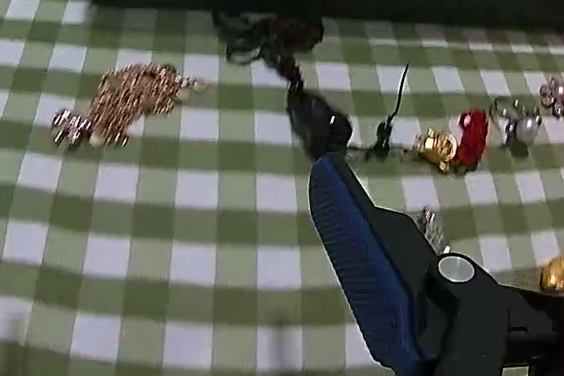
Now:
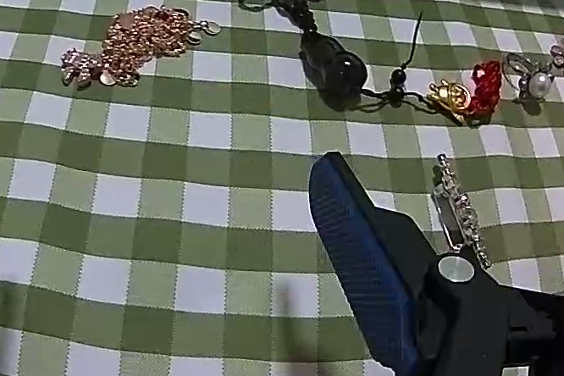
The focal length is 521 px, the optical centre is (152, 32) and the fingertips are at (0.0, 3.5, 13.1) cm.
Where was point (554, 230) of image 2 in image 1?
[539, 274]
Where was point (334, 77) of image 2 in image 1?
[319, 132]
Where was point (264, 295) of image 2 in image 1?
[249, 349]
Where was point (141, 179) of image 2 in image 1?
[131, 240]
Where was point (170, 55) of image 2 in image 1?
[158, 113]
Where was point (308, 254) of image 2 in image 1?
[292, 306]
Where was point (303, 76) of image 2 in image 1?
[289, 131]
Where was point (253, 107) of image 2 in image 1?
[239, 164]
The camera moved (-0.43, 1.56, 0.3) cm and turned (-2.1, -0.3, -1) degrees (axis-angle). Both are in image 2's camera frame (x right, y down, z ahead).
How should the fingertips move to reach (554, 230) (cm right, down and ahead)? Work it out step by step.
Same point in image 1: (539, 274)
Lens distortion: too large to triangulate
Estimated depth ≈ 14.1 cm
Right of the camera ≈ 15.1 cm
Down from the camera ≈ 7.4 cm
From the fingertips = (right, down, depth) − fingertips = (15.1, 7.4, 14.1) − (0.0, 3.5, 13.1) = (15.1, 3.9, 1.0) cm
Between the fingers? no
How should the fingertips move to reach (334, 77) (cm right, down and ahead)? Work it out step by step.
Same point in image 1: (319, 132)
Lens distortion: too large to triangulate
Estimated depth ≈ 18.2 cm
Right of the camera ≈ 6.7 cm
Down from the camera ≈ 1.6 cm
From the fingertips = (right, down, depth) − fingertips = (6.7, 1.6, 18.2) − (0.0, 3.5, 13.1) = (6.7, -1.9, 5.1) cm
Between the fingers? no
